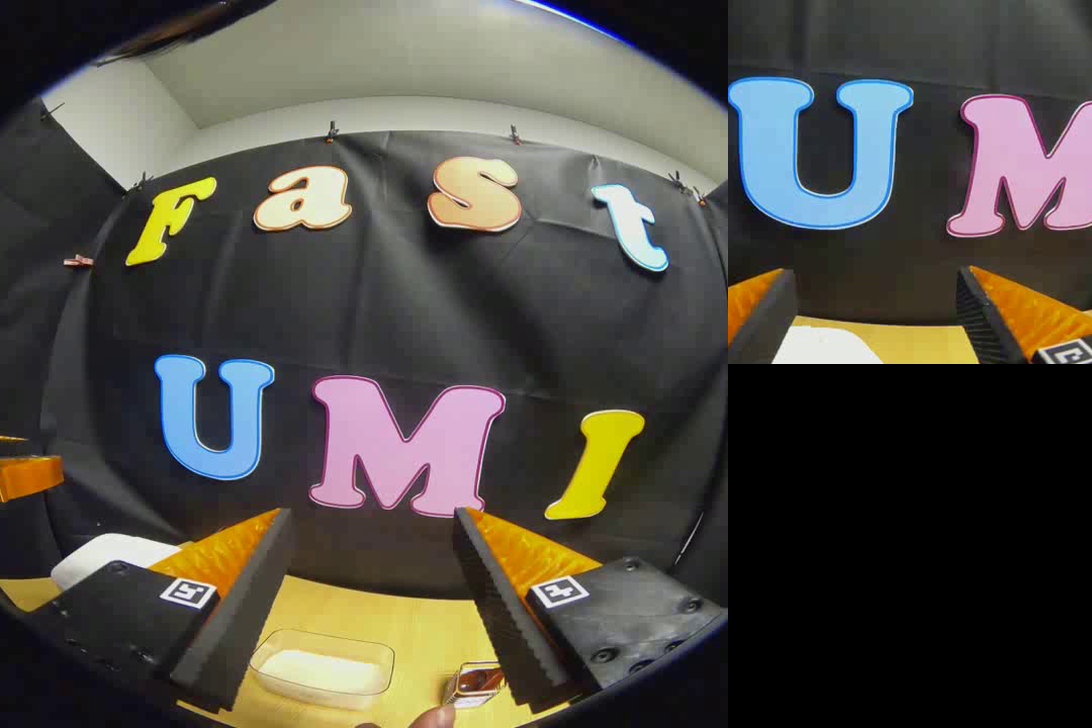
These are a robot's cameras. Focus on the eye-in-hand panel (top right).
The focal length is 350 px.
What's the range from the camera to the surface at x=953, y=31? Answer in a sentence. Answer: Along the camera's viewing axis, the surface at x=953, y=31 is 0.545 m out.
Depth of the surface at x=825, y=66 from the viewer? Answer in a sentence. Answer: The z-distance from the camera to the surface at x=825, y=66 is 0.545 m.
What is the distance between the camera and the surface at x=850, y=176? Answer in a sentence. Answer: Measured from the camera, the surface at x=850, y=176 is 0.608 m away.
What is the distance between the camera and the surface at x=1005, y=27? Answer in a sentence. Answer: Measured from the camera, the surface at x=1005, y=27 is 0.546 m away.
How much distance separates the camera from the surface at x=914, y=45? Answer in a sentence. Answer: The z-distance from the camera to the surface at x=914, y=45 is 0.548 m.
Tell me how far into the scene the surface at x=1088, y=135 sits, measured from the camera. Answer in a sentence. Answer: The distance from the camera to the surface at x=1088, y=135 is 0.605 m.
